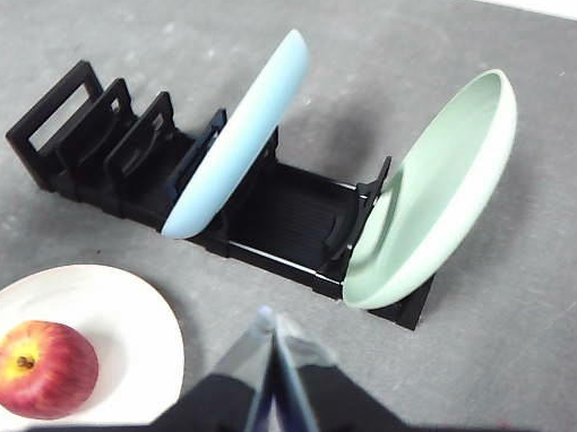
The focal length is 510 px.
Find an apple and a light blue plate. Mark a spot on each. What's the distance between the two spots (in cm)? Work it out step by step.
Apple: pixel (43, 365), depth ≈ 35.3 cm
Light blue plate: pixel (232, 155), depth ≈ 33.4 cm
Gap across the image ≈ 19.4 cm
Depth gap = 35.3 − 33.4 = 1.9 cm
Total distance = √(gap across the image² + depth gap²) = √(19.4² + 1.9²) = 19.5 cm
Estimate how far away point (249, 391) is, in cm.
8.9
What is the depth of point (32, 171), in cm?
50.9
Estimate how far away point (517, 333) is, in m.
0.42
